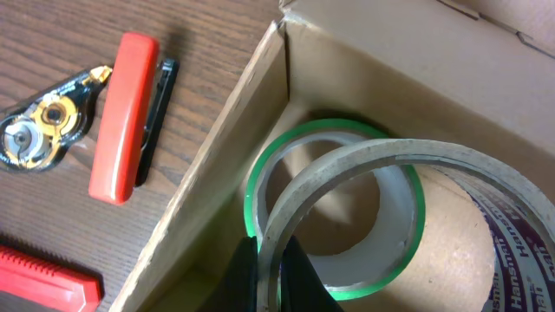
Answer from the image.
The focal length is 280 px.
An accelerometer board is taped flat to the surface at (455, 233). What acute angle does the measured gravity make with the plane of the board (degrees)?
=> 89
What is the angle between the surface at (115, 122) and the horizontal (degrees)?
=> 8
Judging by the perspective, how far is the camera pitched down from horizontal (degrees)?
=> 86
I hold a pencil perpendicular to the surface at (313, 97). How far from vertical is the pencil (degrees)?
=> 88
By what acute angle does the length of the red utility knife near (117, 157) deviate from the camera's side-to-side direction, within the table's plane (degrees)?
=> 75
